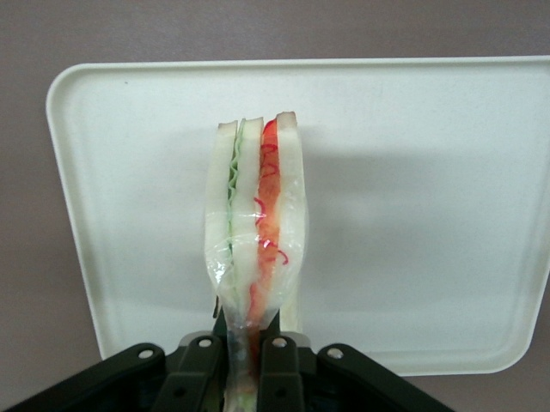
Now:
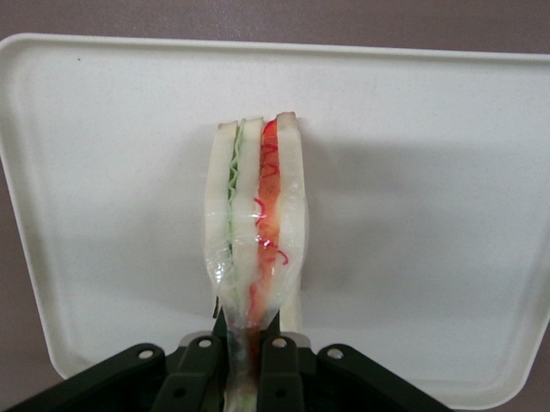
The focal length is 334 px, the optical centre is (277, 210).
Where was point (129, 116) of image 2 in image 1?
[169, 129]
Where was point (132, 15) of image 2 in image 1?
[172, 43]
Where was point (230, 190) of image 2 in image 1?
moved
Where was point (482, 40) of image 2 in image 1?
[469, 47]
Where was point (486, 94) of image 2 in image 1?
[476, 92]
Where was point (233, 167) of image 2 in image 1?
moved
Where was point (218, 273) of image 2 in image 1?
moved
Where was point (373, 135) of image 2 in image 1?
[382, 132]
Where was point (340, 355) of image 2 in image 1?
on the gripper
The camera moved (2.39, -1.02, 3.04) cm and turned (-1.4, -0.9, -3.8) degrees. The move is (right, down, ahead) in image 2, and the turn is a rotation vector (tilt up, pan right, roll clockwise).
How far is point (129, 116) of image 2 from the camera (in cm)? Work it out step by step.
Match in image 1: (169, 129)
Lens distortion: small
Corrected for the turn = (169, 129) rotated by (1.4, 0.9, 3.8) degrees = (180, 114)
Shift in x = 180 - 129 = 51 px
Pixels from centre = 180 - 277 = -97 px
Depth = (focal length × move right - pixels from centre × move ahead) / shift = (334 × 2.39 - (-97) × 3.04) / 51 = (798.26 - (-294.88)) / 51 = 1093.14 / 51 = 21.4 cm
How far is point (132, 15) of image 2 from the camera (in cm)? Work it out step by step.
Match in image 1: (172, 43)
Lens distortion: small
Corrected for the turn = (172, 43) rotated by (1.4, 0.9, 3.8) degrees = (188, 27)
Shift in x = 188 - 132 = 56 px
Pixels from centre = 188 - 277 = -89 px
Depth = (focal length × move right - pixels from centre × move ahead) / shift = (334 × 2.39 - (-89) × 3.04) / 56 = (798.26 - (-270.56)) / 56 = 1068.82 / 56 = 19.1 cm
